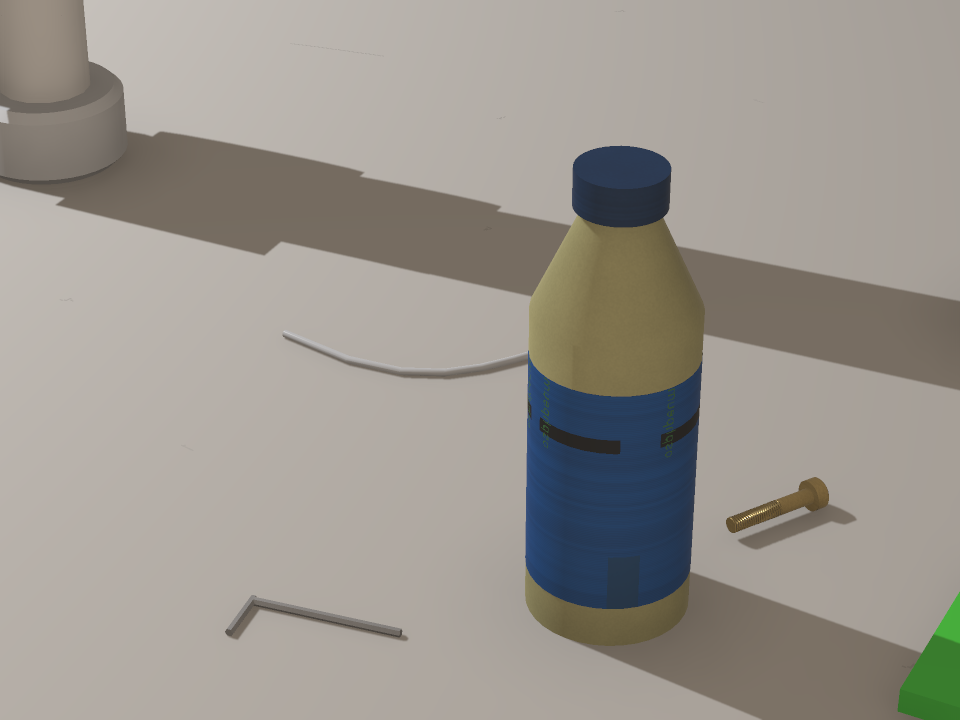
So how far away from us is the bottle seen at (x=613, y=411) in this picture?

748mm

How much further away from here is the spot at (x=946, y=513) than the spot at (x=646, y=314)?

124mm

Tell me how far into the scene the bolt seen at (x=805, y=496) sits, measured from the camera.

856mm

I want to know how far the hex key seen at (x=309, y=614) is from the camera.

805mm

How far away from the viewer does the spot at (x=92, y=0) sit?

1271mm

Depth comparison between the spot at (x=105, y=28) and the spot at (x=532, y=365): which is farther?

the spot at (x=105, y=28)

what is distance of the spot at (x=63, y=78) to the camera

1074mm

